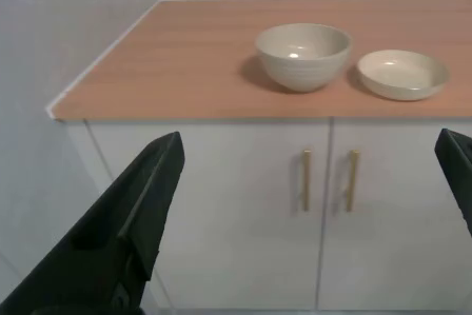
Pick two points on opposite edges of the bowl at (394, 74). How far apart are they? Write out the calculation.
True span ≈ 13.6 cm
Edges: (359, 70), (446, 80)
Span in the image = sqrt((446 - 359)^2 + (80 - 70)^2) = 88 px
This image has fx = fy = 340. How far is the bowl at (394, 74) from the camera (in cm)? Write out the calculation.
Distance = focal length * true span / span in the image = 340 * 13.6 / 88 = 52.5 cm
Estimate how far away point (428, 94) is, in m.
0.485
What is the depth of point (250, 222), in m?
0.687
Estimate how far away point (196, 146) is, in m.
0.551
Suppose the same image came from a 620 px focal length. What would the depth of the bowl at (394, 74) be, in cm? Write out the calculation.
Distance = focal length * true span / span in the image = 620 * 13.6 / 88 = 95.8 cm
